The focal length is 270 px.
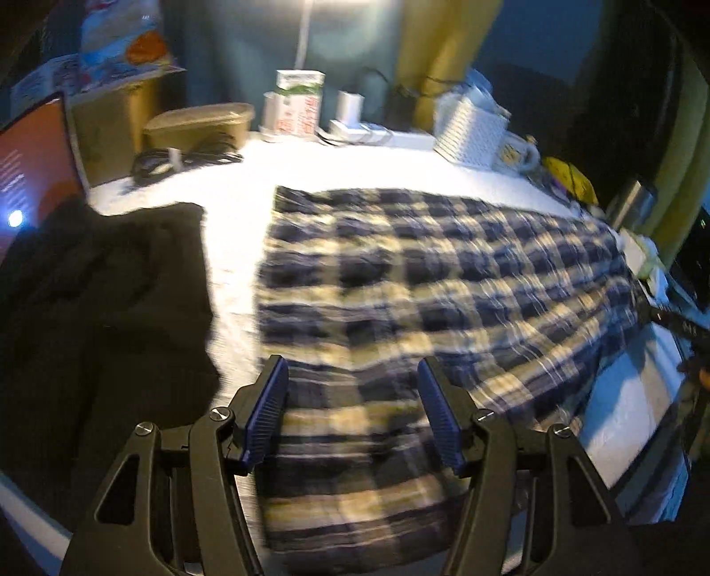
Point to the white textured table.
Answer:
(230, 239)

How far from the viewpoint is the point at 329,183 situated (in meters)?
0.293

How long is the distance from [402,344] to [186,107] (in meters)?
0.516

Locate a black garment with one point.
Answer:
[97,310]

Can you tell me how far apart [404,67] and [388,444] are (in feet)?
1.702

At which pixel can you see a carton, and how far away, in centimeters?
(297,102), 32.2 centimeters

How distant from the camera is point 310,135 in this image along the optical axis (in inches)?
14.53

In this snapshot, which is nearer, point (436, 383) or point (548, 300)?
point (436, 383)

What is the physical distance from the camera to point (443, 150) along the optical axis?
1.398ft

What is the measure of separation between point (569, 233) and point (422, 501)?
12.95 inches

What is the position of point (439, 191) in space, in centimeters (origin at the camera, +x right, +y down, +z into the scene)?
(11.3, -13.5, 33.1)

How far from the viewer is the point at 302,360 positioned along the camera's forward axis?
14.2 centimetres

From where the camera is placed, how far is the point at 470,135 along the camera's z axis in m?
0.371

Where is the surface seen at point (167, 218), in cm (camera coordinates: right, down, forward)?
(-14.7, -5.9, 17.1)

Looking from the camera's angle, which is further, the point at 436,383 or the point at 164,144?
the point at 164,144

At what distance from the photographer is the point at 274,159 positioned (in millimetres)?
318

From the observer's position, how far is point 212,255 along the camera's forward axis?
0.192 metres

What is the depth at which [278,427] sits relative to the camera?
0.358 feet

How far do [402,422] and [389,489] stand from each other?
35mm

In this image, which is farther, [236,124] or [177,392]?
[236,124]
